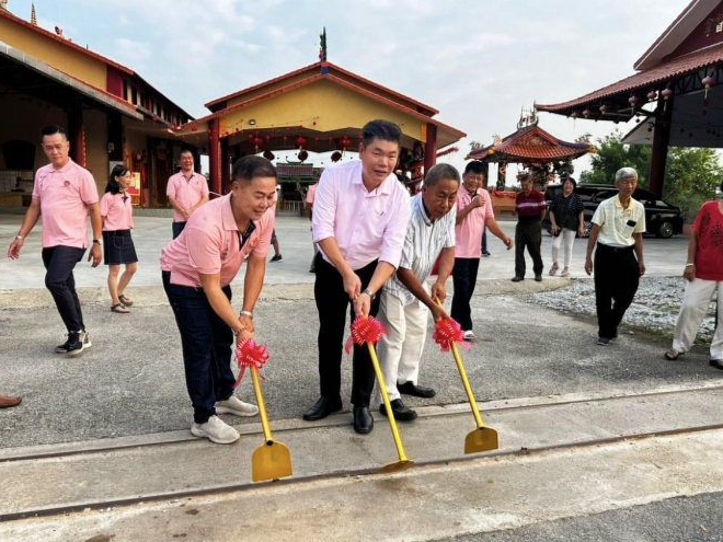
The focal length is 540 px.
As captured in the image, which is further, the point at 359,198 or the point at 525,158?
the point at 525,158

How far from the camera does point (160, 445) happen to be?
2957 mm

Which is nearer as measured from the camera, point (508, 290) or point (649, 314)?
point (649, 314)

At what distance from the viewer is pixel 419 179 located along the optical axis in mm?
17393

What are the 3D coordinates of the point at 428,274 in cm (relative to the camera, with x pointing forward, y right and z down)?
(365, 45, 2)

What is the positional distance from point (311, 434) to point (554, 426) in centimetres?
152

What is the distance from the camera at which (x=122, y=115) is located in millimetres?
18654

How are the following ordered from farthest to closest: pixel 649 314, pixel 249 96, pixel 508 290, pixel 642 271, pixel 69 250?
1. pixel 249 96
2. pixel 508 290
3. pixel 649 314
4. pixel 642 271
5. pixel 69 250

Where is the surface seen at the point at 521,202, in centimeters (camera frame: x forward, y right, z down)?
(850, 251, -108)

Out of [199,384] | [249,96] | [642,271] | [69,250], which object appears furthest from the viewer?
[249,96]

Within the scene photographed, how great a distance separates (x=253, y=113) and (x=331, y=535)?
15.0 meters

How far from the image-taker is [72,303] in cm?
433

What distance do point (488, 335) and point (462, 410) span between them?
2.11 meters

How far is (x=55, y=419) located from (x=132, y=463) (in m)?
0.84

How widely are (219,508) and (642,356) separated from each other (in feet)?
13.7

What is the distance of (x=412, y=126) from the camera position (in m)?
16.2

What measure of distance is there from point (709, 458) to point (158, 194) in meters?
24.7

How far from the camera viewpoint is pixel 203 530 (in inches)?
88.0

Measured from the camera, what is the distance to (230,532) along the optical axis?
7.31 ft

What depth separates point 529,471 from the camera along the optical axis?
286cm

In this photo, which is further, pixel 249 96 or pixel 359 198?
pixel 249 96

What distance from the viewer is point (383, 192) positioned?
10.2 ft

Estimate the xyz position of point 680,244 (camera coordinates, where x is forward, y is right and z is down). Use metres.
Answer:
(15.90, 9.26, -0.77)
